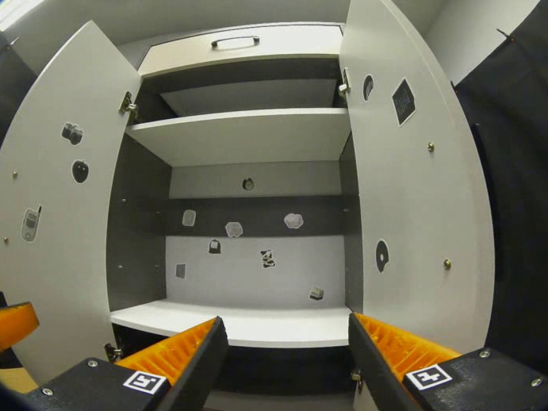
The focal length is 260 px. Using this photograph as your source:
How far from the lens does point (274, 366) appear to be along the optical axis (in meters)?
0.525

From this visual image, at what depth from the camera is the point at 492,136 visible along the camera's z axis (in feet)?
2.331

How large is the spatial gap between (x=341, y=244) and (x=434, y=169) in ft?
1.690

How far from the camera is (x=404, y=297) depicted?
0.697 ft

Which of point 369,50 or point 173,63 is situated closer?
point 369,50

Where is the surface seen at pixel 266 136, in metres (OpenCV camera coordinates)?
(-0.017, -0.177, 0.557)

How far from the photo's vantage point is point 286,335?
381mm

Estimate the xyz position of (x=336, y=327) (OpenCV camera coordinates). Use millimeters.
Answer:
(116, 262, 415)

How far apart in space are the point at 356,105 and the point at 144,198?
528 mm

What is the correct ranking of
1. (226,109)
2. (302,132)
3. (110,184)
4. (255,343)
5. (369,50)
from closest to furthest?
1. (369,50)
2. (255,343)
3. (110,184)
4. (302,132)
5. (226,109)

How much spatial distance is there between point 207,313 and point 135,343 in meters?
0.205

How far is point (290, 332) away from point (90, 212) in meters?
0.432

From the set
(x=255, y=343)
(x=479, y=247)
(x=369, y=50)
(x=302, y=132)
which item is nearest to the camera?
(x=479, y=247)

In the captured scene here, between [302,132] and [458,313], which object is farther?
[302,132]

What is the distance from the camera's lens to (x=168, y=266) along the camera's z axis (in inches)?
26.16

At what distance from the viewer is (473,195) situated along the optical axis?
0.392 ft

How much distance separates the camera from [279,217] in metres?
0.679

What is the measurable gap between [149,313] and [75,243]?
0.239 meters

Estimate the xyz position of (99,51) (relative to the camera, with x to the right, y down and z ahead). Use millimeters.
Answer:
(-349, -336, 312)

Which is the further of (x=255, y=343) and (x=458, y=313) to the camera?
(x=255, y=343)

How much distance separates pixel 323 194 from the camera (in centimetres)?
68.3

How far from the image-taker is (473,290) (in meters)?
0.111

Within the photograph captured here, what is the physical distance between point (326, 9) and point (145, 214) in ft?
6.927
